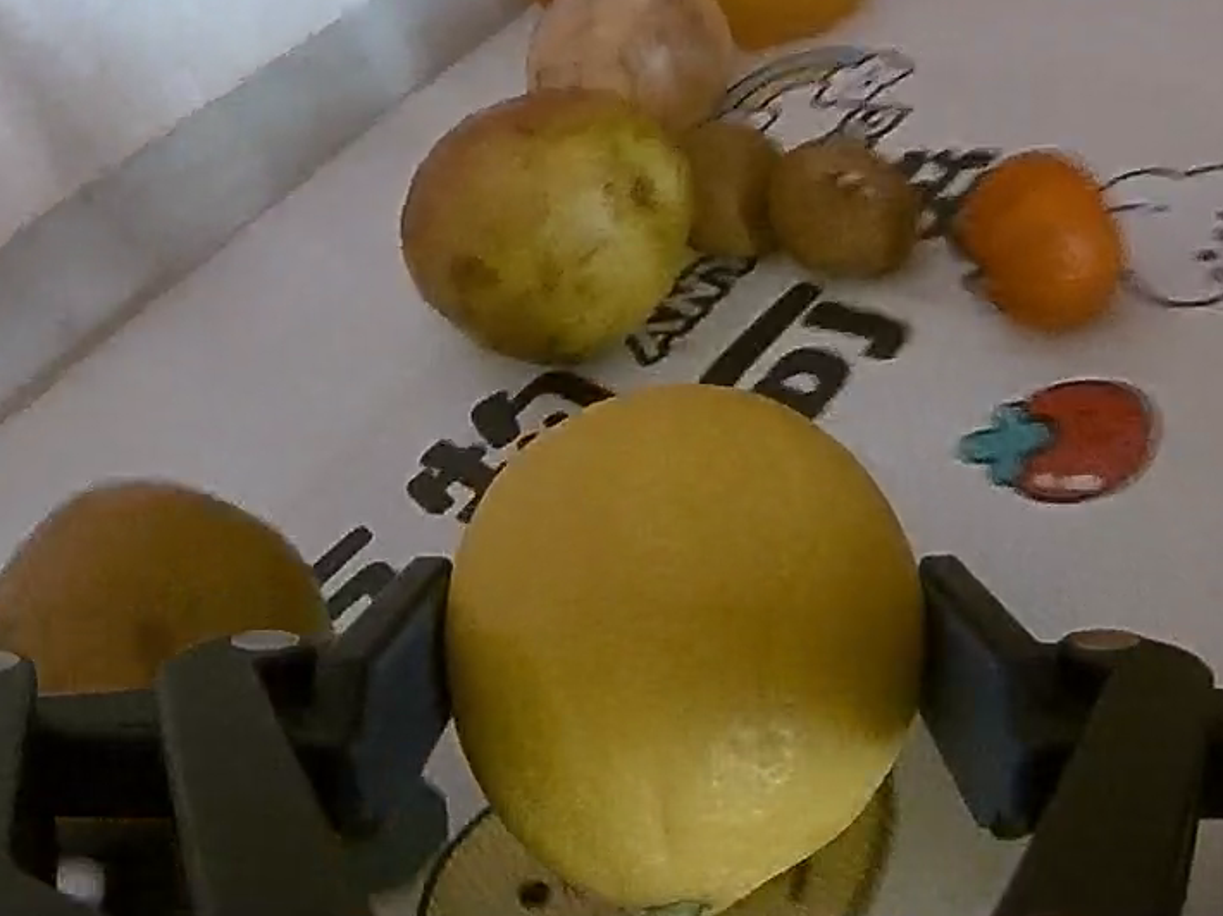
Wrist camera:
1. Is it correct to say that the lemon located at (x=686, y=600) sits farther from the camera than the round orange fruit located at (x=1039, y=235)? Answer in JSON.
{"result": "no"}
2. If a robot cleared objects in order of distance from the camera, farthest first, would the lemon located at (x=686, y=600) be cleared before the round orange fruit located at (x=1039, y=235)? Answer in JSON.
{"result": "no"}
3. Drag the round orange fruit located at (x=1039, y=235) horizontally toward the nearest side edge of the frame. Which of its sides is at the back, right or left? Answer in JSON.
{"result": "left"}
